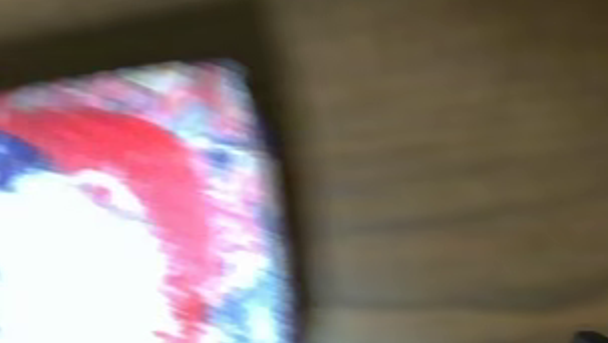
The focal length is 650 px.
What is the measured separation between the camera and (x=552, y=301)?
0.825 ft

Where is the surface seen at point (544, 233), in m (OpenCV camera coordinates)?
(0.086, 0.023, 0.250)

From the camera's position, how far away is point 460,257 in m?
0.249

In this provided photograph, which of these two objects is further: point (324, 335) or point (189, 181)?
point (324, 335)

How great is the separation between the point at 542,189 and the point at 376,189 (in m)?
0.059

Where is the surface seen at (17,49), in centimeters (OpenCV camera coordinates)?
(-11.0, -4.7, 23.7)

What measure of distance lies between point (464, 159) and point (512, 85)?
32 millimetres

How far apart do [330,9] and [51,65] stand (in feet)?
0.352

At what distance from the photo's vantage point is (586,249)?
0.824ft

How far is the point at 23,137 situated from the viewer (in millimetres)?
185

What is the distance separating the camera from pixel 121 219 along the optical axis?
0.185 m

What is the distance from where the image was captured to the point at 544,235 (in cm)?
25.0

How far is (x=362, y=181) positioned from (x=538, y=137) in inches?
2.55

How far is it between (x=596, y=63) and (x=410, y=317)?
0.372ft

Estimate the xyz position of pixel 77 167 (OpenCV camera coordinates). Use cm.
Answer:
(-6.7, -0.1, 18.5)

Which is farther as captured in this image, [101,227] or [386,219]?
[386,219]

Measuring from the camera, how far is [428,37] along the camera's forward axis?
24.4 centimetres

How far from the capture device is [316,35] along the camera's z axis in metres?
0.242

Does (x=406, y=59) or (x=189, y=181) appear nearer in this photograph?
(x=189, y=181)

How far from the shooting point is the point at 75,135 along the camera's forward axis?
0.185 metres

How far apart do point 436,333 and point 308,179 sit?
0.074 m
